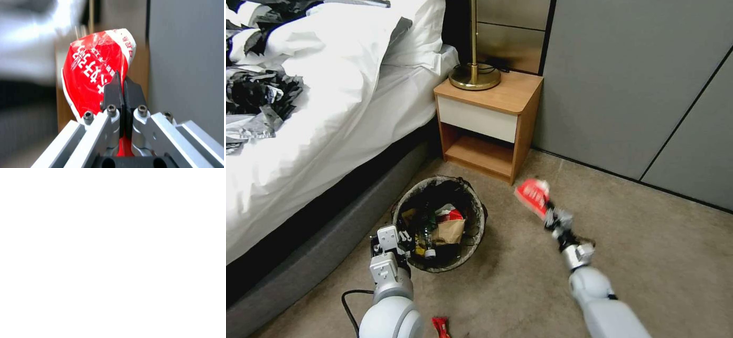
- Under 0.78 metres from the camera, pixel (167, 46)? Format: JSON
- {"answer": true}
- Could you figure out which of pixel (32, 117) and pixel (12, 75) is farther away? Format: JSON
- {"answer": "pixel (32, 117)"}
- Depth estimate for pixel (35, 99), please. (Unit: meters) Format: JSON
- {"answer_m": 0.580}
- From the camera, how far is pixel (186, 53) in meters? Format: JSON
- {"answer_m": 0.492}
